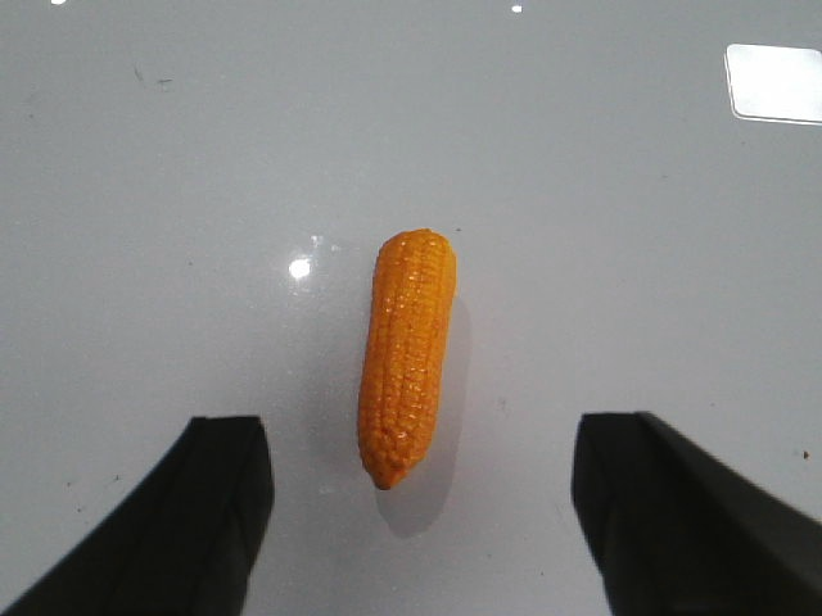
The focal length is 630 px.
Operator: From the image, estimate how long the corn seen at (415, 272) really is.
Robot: Roughly 13.2 centimetres at its longest.
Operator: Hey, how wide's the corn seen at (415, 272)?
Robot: Close to 3.7 centimetres.
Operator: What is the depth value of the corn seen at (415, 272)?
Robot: Looks like 32.2 centimetres.
